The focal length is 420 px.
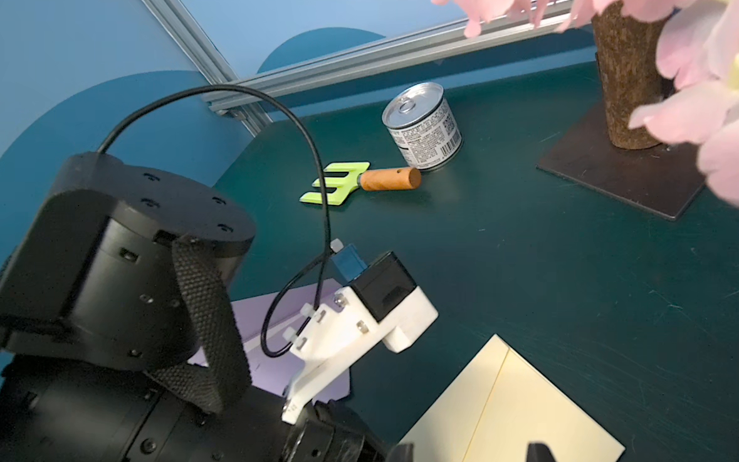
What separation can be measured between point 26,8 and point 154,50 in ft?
0.492

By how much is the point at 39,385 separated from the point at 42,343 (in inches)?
0.82

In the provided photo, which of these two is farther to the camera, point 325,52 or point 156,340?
point 325,52

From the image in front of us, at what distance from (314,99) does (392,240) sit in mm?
415

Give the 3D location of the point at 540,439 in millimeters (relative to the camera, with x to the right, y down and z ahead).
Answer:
(107, 120, 243)

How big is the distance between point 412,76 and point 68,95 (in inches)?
18.82

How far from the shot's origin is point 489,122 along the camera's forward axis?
1.659ft

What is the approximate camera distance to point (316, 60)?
69.0 centimetres

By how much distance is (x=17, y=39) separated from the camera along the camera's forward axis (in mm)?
647

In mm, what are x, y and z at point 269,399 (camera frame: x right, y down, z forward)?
(-45, 75, 217)

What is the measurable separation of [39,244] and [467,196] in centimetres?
34.3

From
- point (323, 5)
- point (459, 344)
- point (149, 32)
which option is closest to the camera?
point (459, 344)

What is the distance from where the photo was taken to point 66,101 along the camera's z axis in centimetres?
68.2

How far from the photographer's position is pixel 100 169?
0.180 metres

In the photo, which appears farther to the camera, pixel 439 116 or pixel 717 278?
pixel 439 116

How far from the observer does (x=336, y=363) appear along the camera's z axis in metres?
0.225

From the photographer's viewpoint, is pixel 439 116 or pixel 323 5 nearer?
pixel 439 116

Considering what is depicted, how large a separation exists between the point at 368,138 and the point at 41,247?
50.8cm

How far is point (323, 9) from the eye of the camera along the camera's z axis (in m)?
0.652

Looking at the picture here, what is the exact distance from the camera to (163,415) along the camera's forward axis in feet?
0.639

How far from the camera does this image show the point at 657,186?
1.016 ft

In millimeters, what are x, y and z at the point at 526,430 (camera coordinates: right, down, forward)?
(100, 118, 250)

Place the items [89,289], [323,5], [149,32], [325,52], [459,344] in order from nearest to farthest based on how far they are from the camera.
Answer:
[89,289], [459,344], [323,5], [325,52], [149,32]
